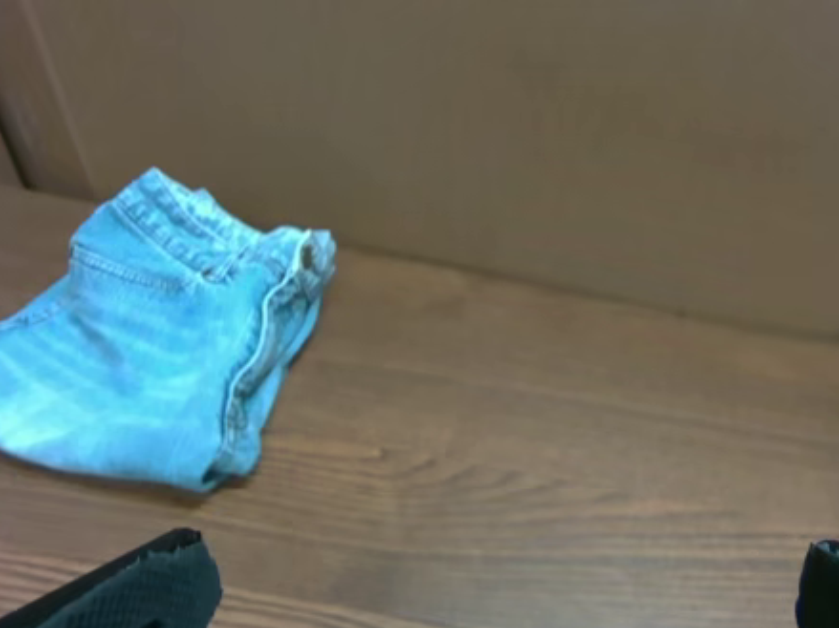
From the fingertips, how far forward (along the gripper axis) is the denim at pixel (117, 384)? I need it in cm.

29.8

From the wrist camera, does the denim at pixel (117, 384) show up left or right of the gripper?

left

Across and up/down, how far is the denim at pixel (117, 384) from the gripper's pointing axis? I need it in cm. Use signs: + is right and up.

[-27.0, -13.9]

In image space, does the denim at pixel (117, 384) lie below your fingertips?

no

